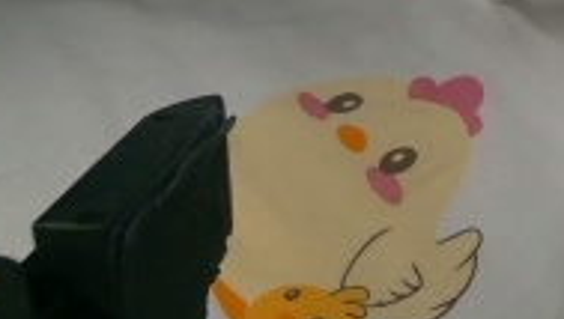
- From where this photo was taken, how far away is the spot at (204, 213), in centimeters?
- It's roughly 8.8 centimeters from the lens.
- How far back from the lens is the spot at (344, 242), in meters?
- Depth: 0.190 meters.
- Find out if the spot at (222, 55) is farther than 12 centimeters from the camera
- Yes.
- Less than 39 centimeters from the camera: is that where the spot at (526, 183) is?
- Yes.
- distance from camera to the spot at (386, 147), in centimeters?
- About 20.7 centimeters.
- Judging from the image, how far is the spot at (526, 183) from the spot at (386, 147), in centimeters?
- approx 4.6 centimeters
